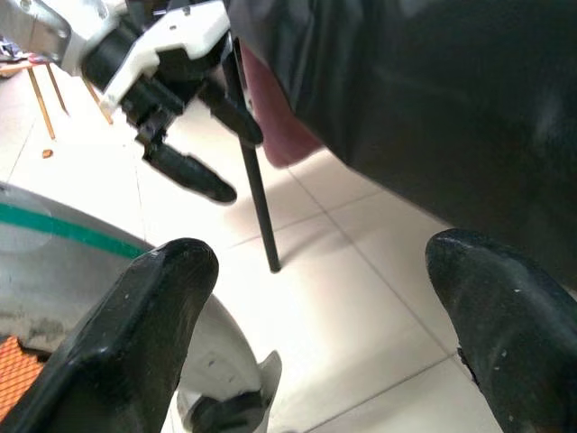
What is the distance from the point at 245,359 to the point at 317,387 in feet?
1.50

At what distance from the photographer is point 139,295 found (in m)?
0.07

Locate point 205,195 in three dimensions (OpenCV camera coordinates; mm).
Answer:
(-60, -12, 263)

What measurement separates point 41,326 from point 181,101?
159mm

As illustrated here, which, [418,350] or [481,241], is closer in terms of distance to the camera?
[481,241]

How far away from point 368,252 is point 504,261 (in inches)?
36.57

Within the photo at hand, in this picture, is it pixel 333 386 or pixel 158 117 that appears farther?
pixel 333 386

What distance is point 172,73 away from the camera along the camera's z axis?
0.755 feet

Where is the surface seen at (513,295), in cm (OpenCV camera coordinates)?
(4.2, 1.5, 6.8)

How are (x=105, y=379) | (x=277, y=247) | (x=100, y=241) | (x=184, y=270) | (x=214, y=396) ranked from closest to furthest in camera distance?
(x=105, y=379)
(x=184, y=270)
(x=100, y=241)
(x=214, y=396)
(x=277, y=247)

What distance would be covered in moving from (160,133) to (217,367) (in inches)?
7.80

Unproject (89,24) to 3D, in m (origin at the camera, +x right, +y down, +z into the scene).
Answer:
(-0.129, -0.122, 0.236)

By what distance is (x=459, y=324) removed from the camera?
85 millimetres

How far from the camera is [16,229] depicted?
0.20 m

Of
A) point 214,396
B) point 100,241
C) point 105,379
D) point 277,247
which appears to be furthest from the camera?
point 277,247

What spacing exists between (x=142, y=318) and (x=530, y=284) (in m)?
0.07

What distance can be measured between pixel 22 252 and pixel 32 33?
0.14 metres

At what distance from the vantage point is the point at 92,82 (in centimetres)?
24.9

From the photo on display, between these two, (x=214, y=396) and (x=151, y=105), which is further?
(x=214, y=396)

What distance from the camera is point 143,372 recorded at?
0.207 ft

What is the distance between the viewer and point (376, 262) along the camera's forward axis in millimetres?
952

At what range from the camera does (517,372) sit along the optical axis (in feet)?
0.21

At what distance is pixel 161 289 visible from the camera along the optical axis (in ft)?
0.23
